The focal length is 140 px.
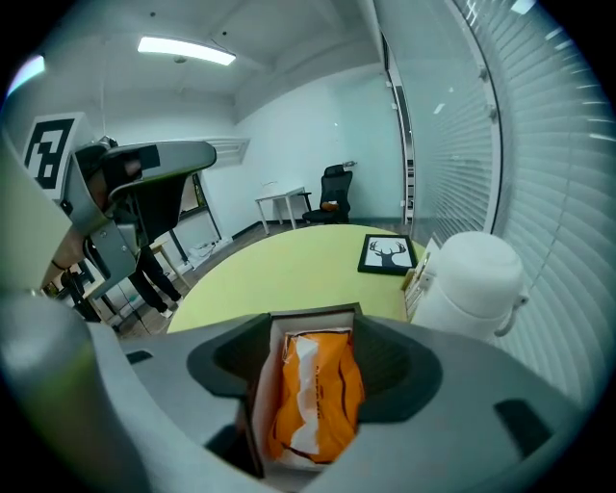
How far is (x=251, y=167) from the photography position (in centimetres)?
279.0

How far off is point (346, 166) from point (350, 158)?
129 millimetres

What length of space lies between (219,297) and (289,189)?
7.759 ft

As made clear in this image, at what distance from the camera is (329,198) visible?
6.640 ft

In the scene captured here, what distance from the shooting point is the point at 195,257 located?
7.221 ft

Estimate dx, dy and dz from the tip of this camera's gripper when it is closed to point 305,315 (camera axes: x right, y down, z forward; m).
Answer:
(0.002, 0.034, 0.060)

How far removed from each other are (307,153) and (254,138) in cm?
124.8

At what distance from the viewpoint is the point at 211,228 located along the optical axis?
269.4cm

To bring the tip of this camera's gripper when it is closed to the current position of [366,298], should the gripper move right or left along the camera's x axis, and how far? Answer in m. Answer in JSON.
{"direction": "right", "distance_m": 0.125}

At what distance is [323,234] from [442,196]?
581 millimetres

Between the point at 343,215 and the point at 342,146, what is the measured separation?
1.071 metres

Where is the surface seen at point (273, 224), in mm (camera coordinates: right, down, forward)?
(-807, -432, 3189)

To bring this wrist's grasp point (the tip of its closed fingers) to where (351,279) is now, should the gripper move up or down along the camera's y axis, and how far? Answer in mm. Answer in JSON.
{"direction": "down", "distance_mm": 34}

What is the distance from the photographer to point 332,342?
5.65 inches

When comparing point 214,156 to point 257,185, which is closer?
point 214,156

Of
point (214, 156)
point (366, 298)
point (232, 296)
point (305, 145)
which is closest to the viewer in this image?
point (214, 156)

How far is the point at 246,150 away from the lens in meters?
2.627

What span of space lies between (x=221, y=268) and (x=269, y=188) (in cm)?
211.5

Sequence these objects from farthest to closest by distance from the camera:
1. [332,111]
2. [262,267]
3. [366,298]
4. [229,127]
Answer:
[229,127] > [332,111] > [262,267] > [366,298]

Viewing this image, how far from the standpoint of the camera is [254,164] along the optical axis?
107.08 inches

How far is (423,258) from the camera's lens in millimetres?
212

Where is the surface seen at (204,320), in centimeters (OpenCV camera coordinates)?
(-26.5, 19.2, 29.4)

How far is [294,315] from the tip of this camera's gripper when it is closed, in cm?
7.1

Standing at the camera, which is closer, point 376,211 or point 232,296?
point 232,296

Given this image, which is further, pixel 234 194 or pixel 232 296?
pixel 234 194

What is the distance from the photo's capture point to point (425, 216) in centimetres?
78.5

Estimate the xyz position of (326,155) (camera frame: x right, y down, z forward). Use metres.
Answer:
(0.264, -1.377, 2.044)
